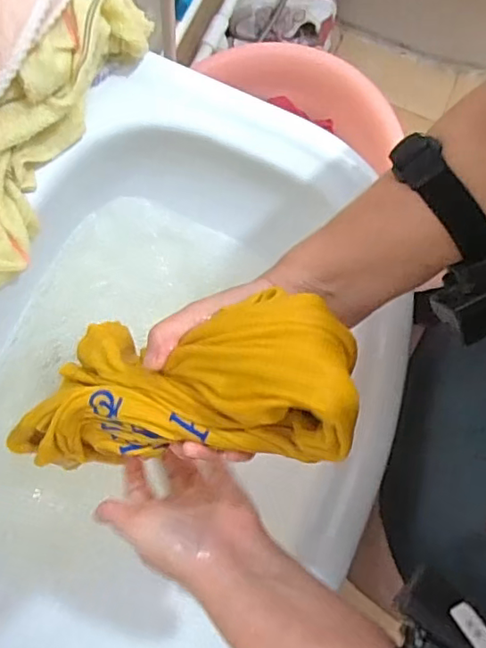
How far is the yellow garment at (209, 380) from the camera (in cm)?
33.1
